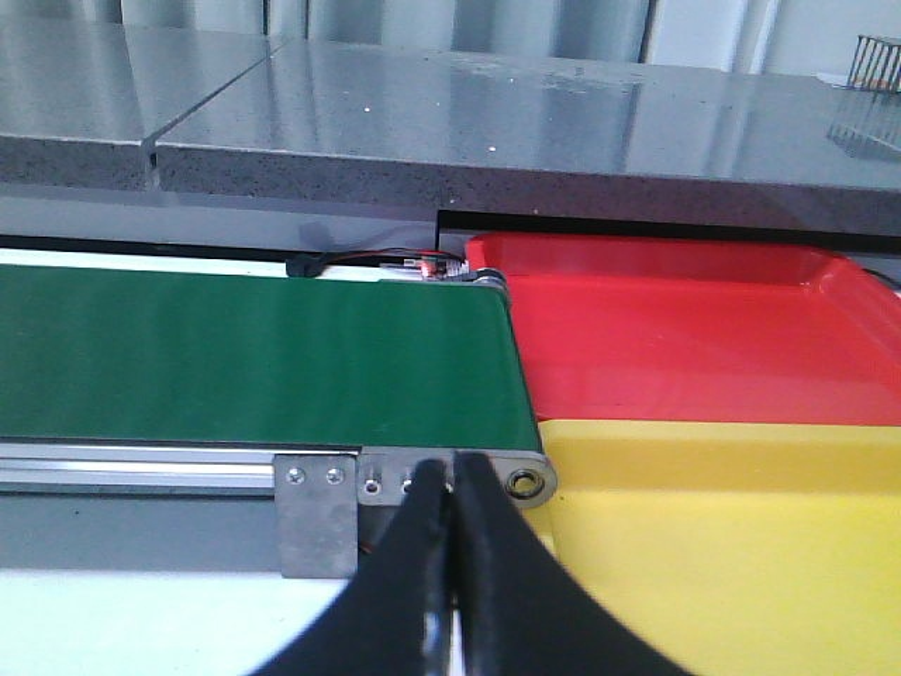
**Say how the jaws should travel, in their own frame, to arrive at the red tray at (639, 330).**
0.146 m right, then 0.120 m down, then 0.393 m forward.

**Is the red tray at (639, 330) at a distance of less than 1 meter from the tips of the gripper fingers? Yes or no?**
Yes.

